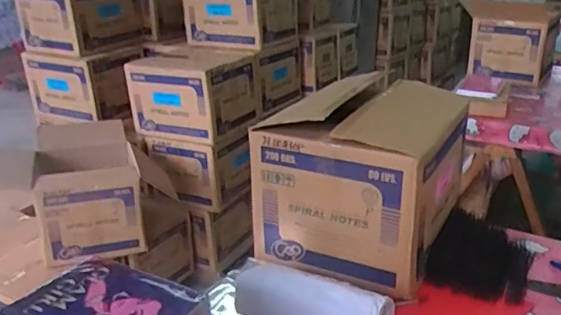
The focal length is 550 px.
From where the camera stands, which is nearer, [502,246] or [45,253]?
[502,246]

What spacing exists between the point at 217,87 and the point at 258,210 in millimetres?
1334

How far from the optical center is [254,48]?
9.047 feet

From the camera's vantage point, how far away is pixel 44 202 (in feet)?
6.795

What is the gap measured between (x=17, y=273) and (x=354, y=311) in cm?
177.7

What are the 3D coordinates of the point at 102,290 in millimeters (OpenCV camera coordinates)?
(-225, 169, 709)

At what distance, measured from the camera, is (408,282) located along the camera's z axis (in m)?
1.042

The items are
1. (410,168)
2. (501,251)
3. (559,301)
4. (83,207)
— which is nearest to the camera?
(410,168)

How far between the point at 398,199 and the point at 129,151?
6.375 feet

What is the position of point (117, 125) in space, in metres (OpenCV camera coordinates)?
(-0.776, -0.154, 2.711)

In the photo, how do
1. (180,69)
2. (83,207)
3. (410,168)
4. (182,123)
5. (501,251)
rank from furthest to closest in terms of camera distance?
(180,69) > (182,123) > (83,207) > (501,251) > (410,168)

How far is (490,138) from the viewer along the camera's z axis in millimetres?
2196

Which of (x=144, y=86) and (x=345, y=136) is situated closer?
(x=345, y=136)

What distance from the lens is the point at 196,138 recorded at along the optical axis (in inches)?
100.79

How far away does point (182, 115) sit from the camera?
103.64 inches

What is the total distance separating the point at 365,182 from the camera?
3.302 ft

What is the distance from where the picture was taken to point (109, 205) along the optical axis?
216.5 cm

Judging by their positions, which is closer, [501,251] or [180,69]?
[501,251]

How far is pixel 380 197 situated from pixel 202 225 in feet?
5.695

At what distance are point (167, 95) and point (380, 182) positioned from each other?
1878mm

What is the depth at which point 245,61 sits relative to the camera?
2.685 metres

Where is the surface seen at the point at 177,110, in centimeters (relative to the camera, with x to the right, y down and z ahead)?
(-47.8, -21.8, 261.5)

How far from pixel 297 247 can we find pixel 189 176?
152.8 cm
